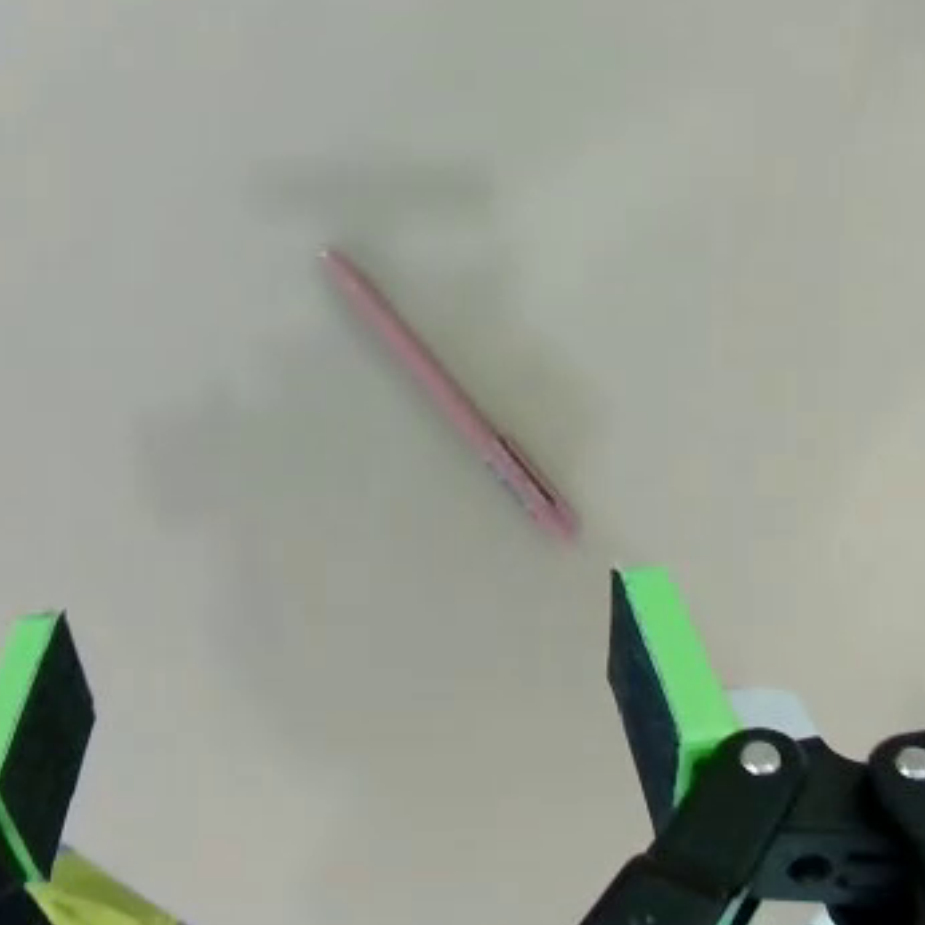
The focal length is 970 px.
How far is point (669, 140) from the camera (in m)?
0.34
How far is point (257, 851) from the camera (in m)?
0.40
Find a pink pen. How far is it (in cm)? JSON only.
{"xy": [370, 306], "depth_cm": 36.1}
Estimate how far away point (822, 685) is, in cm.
35.7
